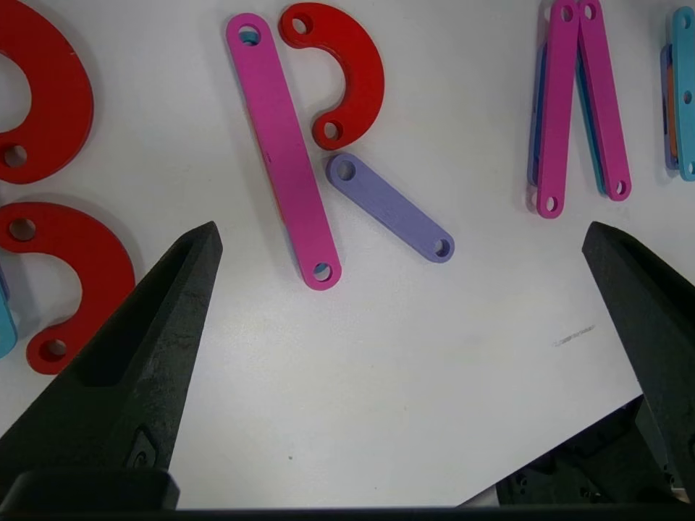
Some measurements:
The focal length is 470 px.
How far is the surface at <192, 386> from where the picture was taken?
Answer:
Roughly 22.8 centimeters.
How far is the surface at <344, 96> from where the picture was taken?
Answer:
Roughly 23.4 centimeters.
How far is the surface at <46, 196> from where the picture was taken?
Answer:
Roughly 19.7 centimeters.
